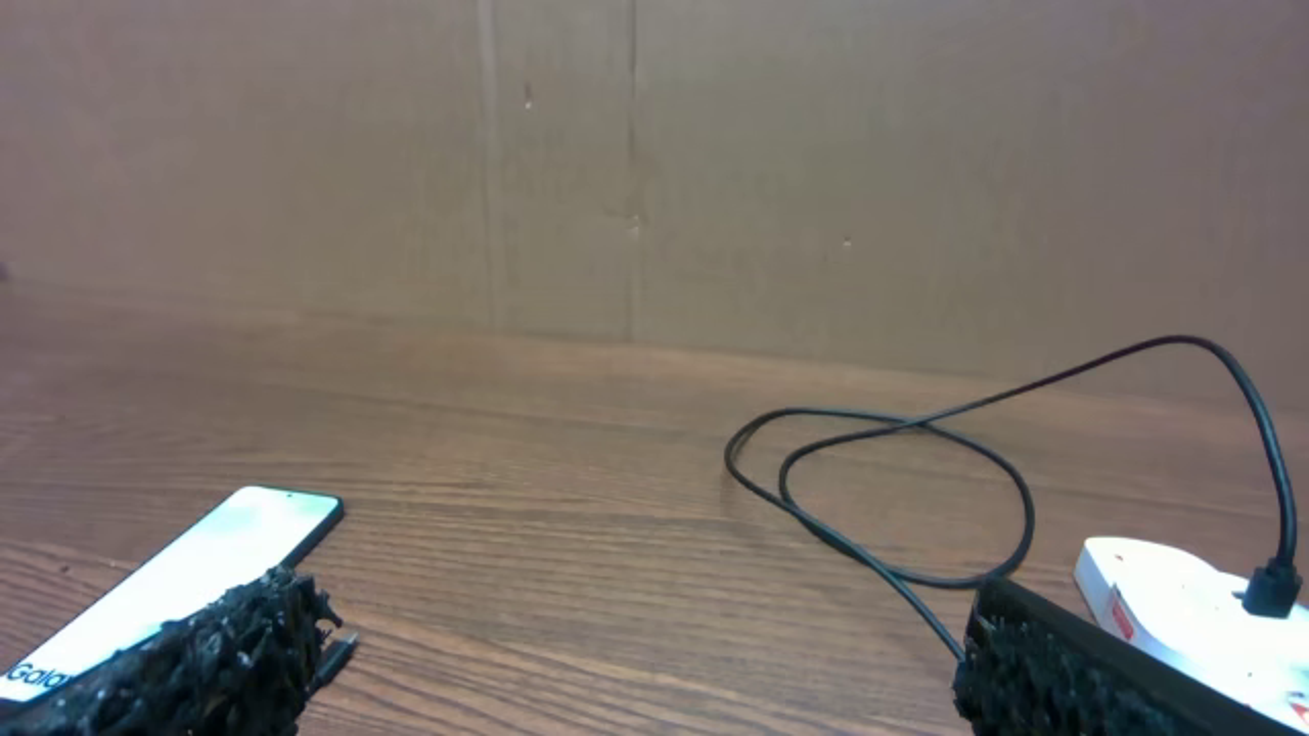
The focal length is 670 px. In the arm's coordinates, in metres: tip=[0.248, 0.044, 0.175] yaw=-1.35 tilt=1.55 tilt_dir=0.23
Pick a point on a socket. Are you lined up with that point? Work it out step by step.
Socket: pixel (1209, 602)
Where the gripper would land if lowered straight down: below the image
Error right in the image ≈ 0.250 m
Error up in the image ≈ 0.152 m
Image right, in the arm's axes = (cos(yaw), sin(yaw)) = (cos(-1.35), sin(-1.35)) = (0.219, -0.976)
Image up, in the arm's axes = (-sin(yaw), cos(yaw)) = (0.976, 0.219)
Move = error right × image right + error up × image up = 0.250 × (0.219, -0.976) + 0.152 × (0.976, 0.219) = (0.203, -0.211) m
Target = tip + move = (0.248, 0.044) + (0.203, -0.211) = (0.451, -0.167) m
Distance to move = √(0.203² + (-0.211)²) = 0.293 m
Lined up (within 0.02 m)? 0.293 ≥ 0.02, so no
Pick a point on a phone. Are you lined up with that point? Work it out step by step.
Phone: pixel (174, 583)
Where the gripper would land if lowered straight down: below the image
Error right in the image ≈ -0.248 m
Error up in the image ≈ 0.188 m
Image right, in the arm's axes = (cos(yaw), sin(yaw)) = (cos(-1.35), sin(-1.35)) = (0.219, -0.976)
Image up, in the arm's axes = (-sin(yaw), cos(yaw)) = (0.976, 0.219)
Move = error right × image right + error up × image up = -0.248 × (0.219, -0.976) + 0.188 × (0.976, 0.219) = (0.129, 0.283) m
Target = tip + move = (0.248, 0.044) + (0.129, 0.283) = (0.377, 0.327) m
Distance to move = √(0.129² + 0.283²) = 0.311 m
Lined up (within 0.02 m)? 0.311 ≥ 0.02, so no
